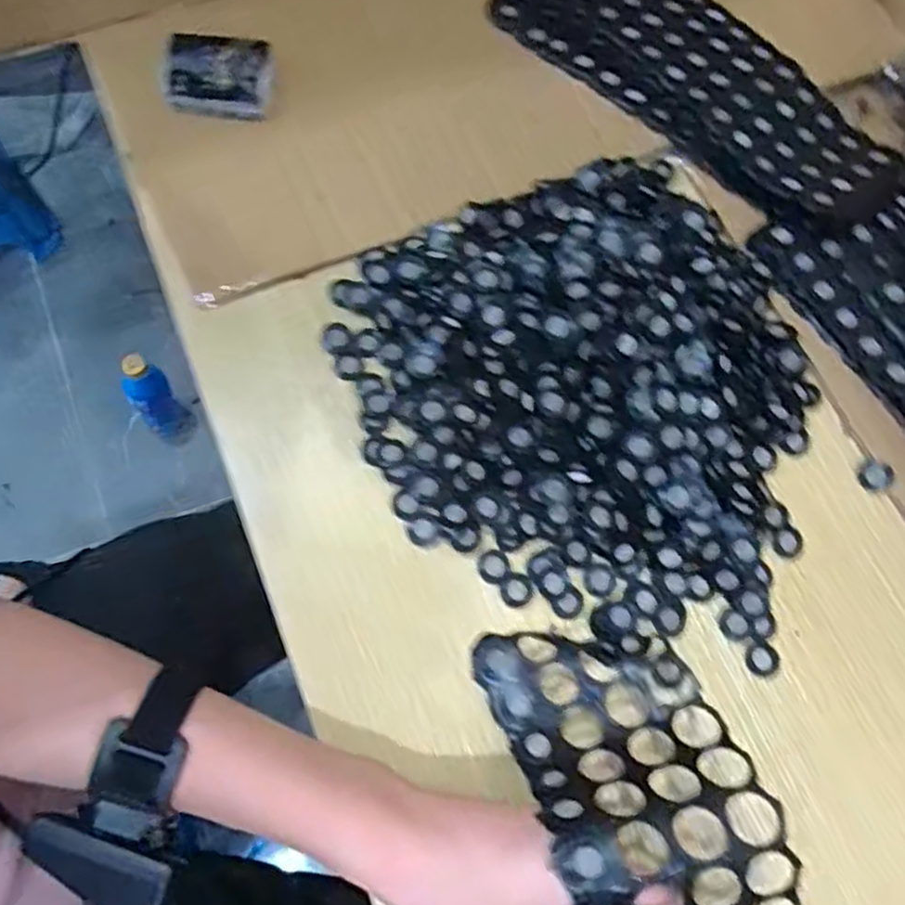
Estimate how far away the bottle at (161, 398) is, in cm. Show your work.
Endpoints: (123, 356), (183, 441)
Actual span: about 15.3 cm
Span in the image = sqrt((183 - 123)^2 + (441 - 356)^2) = 104 px
Focal length: about 730 px
Depth = focal length * actual span / span in the image = 730 * 15.3 / 104 = 107.4 cm
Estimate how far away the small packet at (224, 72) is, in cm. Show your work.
Endpoints: (163, 77), (273, 77)
Actual span: about 7.3 cm
Span in the image = 273 - 163 = 110 px
Depth = focal length * actual span / span in the image = 730 * 7.3 / 110 = 48.4 cm
